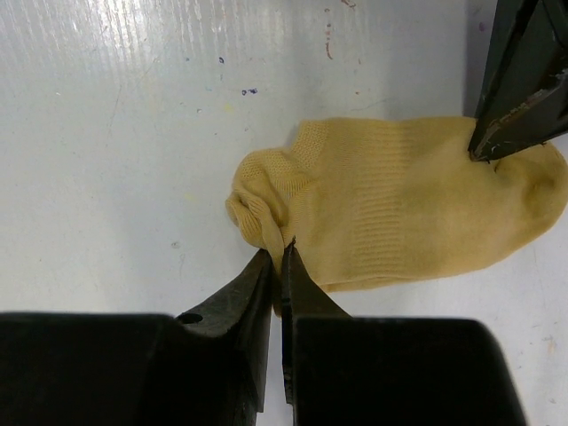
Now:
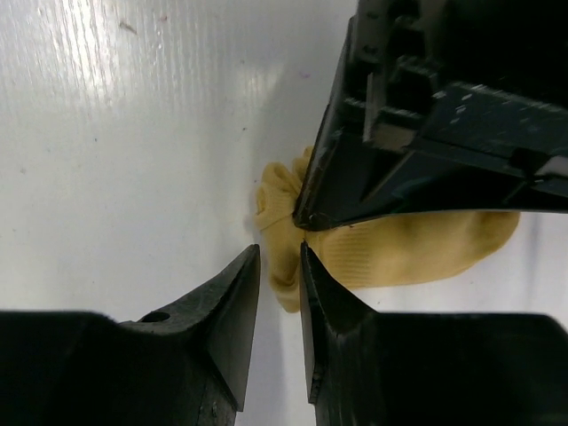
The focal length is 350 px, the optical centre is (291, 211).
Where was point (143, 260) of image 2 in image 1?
[65, 156]
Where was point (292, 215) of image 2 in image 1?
moved
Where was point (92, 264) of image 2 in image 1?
[9, 161]
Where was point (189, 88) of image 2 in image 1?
out of view
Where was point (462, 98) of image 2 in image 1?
moved
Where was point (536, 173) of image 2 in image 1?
moved
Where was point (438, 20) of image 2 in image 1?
out of view
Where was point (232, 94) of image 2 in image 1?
out of view
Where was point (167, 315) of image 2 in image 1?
on the gripper
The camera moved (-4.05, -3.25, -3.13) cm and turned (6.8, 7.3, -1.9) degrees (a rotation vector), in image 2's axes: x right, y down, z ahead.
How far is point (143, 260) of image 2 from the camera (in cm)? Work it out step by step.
Match in image 1: (65, 156)
Lens distortion: small
Corrected for the turn = (65, 156) rotated by (-6.8, -7.3, 1.9) degrees = (1, 186)
Shift in x = 1 − 143 = -142 px
Pixels from centre = 1 − 291 = -290 px
Depth = (focal length × move right − pixels from centre × move ahead) / shift = (350 × (-4.05) − (-290) × (-3.13)) / (-142) = (-1417.5 − 907.7) / (-142) = -2325.2 / (-142) = 16.4 cm
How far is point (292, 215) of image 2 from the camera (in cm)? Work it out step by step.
Match in image 1: it moved, so can't triangulate
Estimated depth ≈ 15.9 cm
